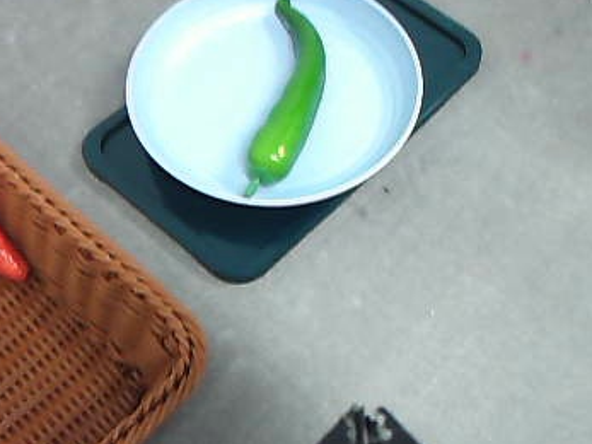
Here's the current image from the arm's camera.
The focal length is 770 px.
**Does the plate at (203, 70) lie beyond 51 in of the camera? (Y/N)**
N.

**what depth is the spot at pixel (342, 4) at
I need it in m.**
0.595 m.

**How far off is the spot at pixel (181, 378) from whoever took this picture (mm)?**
401 mm.

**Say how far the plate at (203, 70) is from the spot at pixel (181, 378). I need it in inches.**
10.3 in.

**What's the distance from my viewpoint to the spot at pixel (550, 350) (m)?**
0.456 m.

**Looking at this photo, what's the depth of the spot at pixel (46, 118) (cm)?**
57.1 cm.

